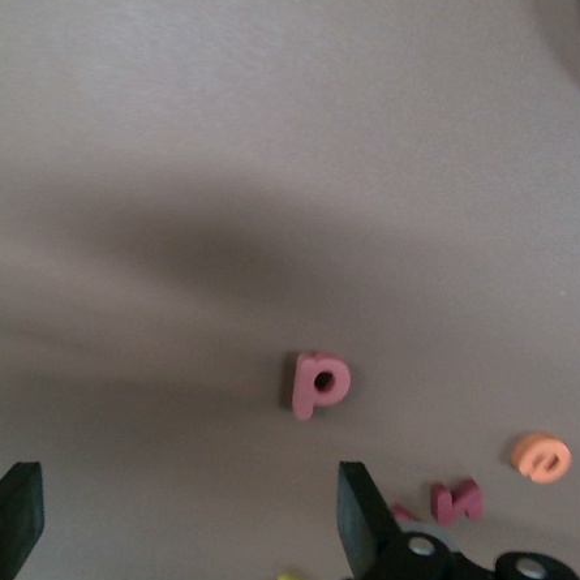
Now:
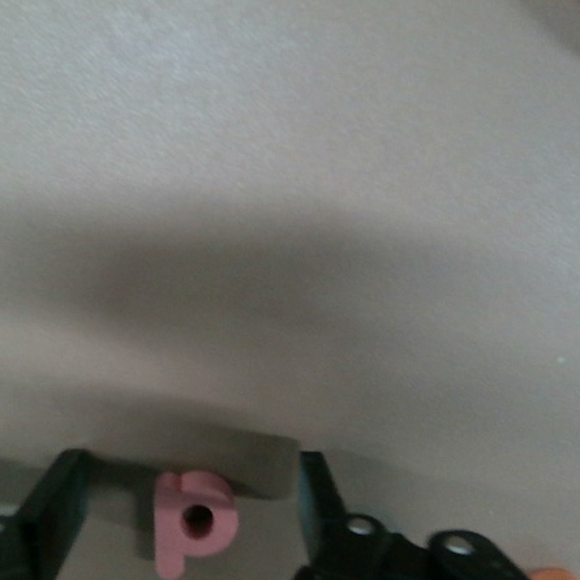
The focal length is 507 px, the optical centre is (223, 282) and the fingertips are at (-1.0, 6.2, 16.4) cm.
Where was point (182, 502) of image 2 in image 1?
[314, 369]
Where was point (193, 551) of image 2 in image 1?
[319, 401]
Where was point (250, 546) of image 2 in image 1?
[359, 399]
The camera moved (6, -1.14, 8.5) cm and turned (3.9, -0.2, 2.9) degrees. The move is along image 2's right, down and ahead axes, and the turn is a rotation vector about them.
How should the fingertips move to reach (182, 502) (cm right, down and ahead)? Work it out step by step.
In image 1: (314, 369)
Lens distortion: small
Without the rotation = (314, 369) rotated by (-3.9, 0.2, -2.9) degrees = (322, 400)
Parallax in x = 322 - 182 = 140 px
Pixels from centre = 322 - 223 = 99 px
Depth = (focal length · move right - pixels from centre · move ahead) / parallax = (507 · 6 - 99 · 8.5) / 140 = (3042 - 841.5) / 140 = 2200.5 / 140 = 15.7 cm
Right of the camera = (x - centre x) · depth / focal length = (182 - 223) · 15.7 / 507 = -1.3 cm
Down from the camera = (y - centre y) · depth / focal length = (502 - 282) · 15.7 / 507 = 6.8 cm
From the fingertips = (right, down, depth) - fingertips = (-1.3, 6.8, 15.7) - (-1.0, 6.2, 16.4) = (-0.3, 0.6, -0.7) cm
Between the fingers? yes
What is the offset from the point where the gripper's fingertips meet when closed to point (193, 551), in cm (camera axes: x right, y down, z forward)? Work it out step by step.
In image 1: (319, 401)
Lens distortion: small
Without the rotation = (319, 401) rotated by (-3.9, 0.2, -2.9) degrees = (330, 433)
Parallax in x = 330 - 193 = 137 px
Pixels from centre = 330 - 223 = 107 px
Depth = (focal length · move right - pixels from centre · move ahead) / parallax = (507 · 6 - 107 · 8.5) / 137 = (3042 - 909.5) / 137 = 2132.5 / 137 = 15.6 cm
Right of the camera = (x - centre x) · depth / focal length = (193 - 223) · 15.6 / 507 = -0.9 cm
Down from the camera = (y - centre y) · depth / focal length = (551 - 282) · 15.6 / 507 = 8.3 cm
From the fingertips = (right, down, depth) - fingertips = (-0.9, 8.3, 15.6) - (-1.0, 6.2, 16.4) = (0.1, 2.1, -0.8) cm
Between the fingers? no
